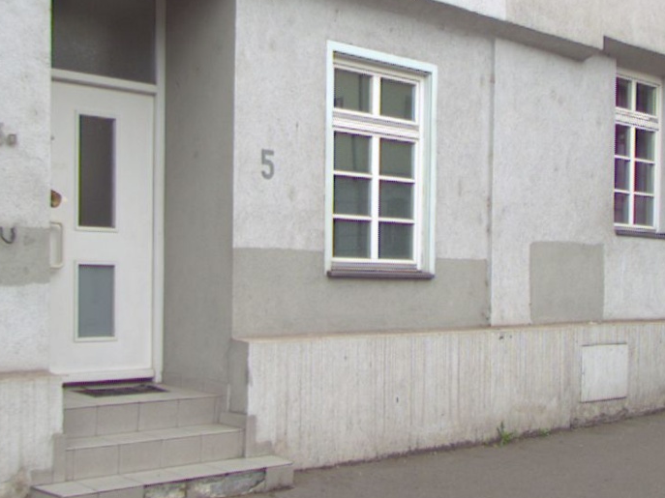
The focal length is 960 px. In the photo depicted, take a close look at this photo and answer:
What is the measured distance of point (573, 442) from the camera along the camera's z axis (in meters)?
8.07

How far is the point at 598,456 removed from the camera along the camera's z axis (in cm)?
746

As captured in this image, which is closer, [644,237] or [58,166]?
[58,166]

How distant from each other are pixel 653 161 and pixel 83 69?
257 inches

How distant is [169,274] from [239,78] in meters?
1.52

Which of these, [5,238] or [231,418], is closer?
[5,238]

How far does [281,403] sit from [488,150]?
311 centimetres

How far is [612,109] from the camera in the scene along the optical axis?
9723 millimetres

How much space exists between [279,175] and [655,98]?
5.49 meters

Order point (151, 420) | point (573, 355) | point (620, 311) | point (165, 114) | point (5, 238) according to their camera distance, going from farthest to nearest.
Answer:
point (620, 311), point (573, 355), point (165, 114), point (151, 420), point (5, 238)

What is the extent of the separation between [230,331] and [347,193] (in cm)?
154

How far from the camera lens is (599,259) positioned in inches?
374

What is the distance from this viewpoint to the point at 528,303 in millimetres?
8725

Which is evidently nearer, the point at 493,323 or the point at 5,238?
the point at 5,238

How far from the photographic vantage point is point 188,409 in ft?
21.1

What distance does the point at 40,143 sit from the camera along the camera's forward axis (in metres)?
5.68

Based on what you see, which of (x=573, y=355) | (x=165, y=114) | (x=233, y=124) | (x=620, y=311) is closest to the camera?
(x=233, y=124)

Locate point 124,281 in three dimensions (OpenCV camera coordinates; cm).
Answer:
(-154, 24, 706)

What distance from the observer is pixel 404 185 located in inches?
310

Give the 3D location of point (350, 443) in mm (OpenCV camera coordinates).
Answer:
(135, 1383, 7049)

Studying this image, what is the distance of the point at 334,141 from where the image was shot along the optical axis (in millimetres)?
7329

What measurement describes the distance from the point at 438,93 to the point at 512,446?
112 inches

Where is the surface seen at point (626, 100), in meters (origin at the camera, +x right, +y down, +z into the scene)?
(3.03, -1.46, 10.16)
